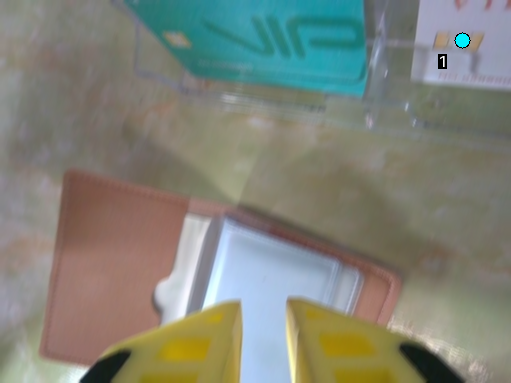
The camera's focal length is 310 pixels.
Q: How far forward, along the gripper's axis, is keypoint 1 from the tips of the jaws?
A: 2.4 centimeters in the pointing direction.
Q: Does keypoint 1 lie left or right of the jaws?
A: Right, as far as I can tell.
